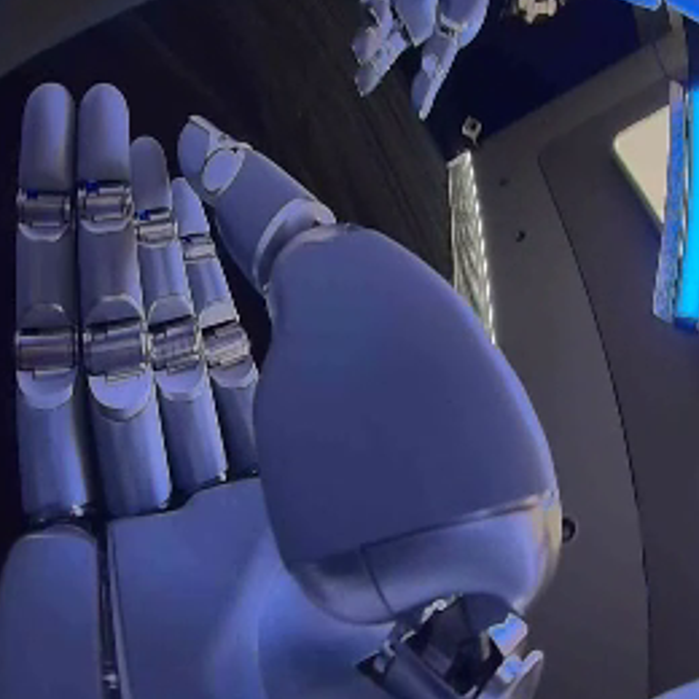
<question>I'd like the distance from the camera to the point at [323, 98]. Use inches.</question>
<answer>46.9 inches</answer>
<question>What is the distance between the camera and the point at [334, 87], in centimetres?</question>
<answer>130.1 centimetres</answer>
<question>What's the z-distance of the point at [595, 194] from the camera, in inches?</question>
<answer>72.1 inches</answer>
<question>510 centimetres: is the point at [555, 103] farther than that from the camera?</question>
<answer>No</answer>
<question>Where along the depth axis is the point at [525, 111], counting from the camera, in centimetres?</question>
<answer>255.9 centimetres</answer>
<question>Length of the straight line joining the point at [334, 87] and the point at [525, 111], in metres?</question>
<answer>2.105 metres</answer>
